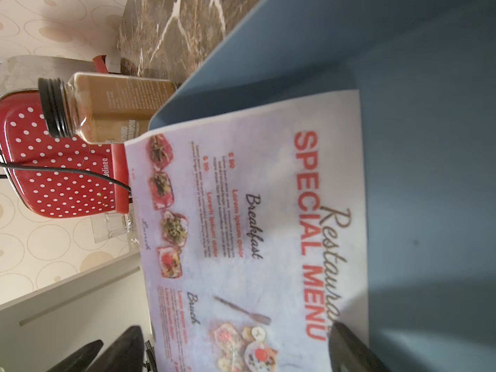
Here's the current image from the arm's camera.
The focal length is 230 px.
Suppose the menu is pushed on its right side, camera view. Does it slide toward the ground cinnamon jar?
Yes.
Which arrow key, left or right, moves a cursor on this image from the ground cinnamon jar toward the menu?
Right.
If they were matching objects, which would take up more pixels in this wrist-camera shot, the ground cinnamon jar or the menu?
The menu.
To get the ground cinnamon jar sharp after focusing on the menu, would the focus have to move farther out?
Yes.
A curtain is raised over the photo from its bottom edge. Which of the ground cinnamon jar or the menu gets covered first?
The menu.
